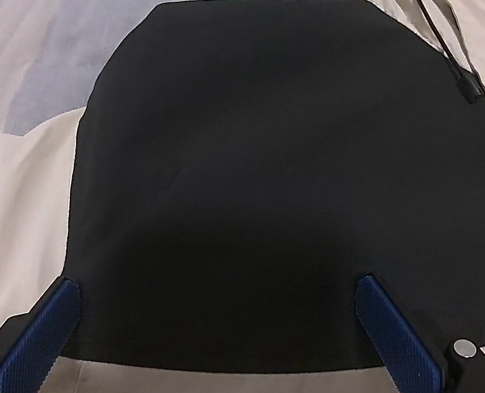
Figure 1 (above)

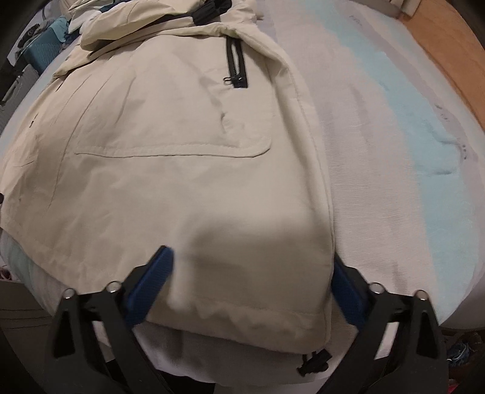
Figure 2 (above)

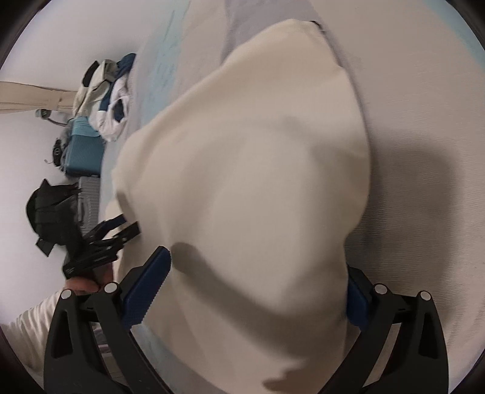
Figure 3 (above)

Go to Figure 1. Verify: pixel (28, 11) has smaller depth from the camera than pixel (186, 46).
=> no
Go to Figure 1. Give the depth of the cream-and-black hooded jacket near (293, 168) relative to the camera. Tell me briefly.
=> About 0.124 meters.
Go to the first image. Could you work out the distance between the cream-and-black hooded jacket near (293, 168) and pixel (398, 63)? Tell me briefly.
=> approx 0.073 meters
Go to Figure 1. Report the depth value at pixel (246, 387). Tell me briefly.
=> 0.100 meters or so.
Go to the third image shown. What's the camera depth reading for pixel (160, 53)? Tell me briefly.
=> Maybe 0.390 meters.
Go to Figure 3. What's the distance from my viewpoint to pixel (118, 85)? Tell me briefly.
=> Depth: 0.518 meters.
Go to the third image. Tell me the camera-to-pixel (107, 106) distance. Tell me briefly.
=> Maybe 0.540 meters.
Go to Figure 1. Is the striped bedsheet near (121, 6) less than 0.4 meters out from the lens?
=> yes
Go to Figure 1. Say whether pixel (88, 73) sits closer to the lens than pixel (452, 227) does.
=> no
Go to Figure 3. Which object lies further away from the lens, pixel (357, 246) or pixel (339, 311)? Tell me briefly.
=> Pixel (357, 246) is more distant.
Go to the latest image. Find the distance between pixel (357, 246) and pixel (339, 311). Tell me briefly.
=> About 0.045 meters, straight-line.
